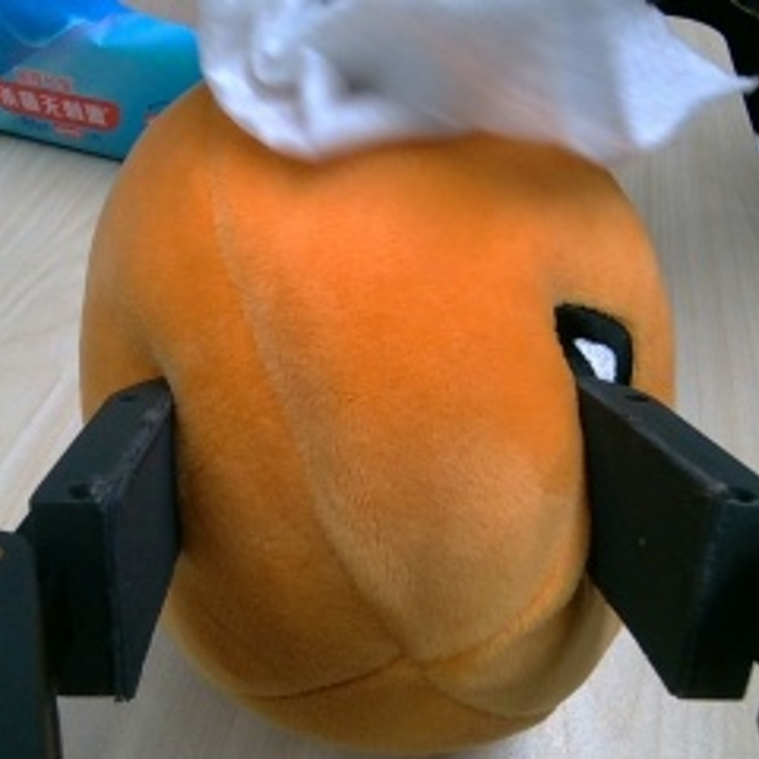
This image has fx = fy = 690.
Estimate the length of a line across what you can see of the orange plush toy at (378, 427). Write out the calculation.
Real size ≈ 7.0 cm
Edge pixels: (84, 363), (581, 472)
Size in pixels = √((581 − 84)² + (472 − 363)²) = 509 px
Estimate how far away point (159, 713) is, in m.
0.15
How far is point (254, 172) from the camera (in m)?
0.08
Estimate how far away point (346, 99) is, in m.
0.08
